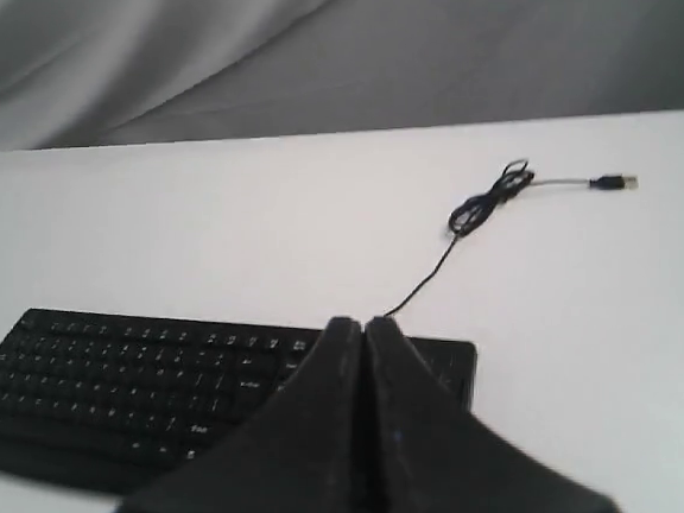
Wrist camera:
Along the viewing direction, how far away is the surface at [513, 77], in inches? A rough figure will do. That's 43 in.
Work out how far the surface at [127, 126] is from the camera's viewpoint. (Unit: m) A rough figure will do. About 1.34 m from the camera.
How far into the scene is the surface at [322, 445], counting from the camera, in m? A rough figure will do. The depth is 0.07 m.
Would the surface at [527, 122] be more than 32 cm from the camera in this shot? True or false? true
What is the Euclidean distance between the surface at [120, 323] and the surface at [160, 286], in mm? Just about 66 mm.
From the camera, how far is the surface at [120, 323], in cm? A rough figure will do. It's 53 cm away.
